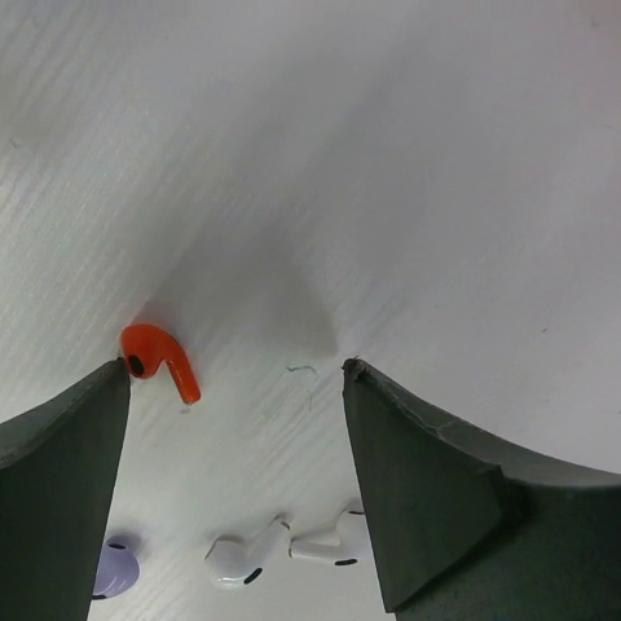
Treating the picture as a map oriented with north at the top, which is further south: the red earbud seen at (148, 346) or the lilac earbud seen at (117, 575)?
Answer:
The lilac earbud.
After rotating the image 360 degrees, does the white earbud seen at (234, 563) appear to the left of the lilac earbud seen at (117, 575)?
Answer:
No.
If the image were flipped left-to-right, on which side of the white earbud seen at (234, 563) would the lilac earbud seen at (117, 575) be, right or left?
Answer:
Right.
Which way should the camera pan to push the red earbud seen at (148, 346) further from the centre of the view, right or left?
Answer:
Right.
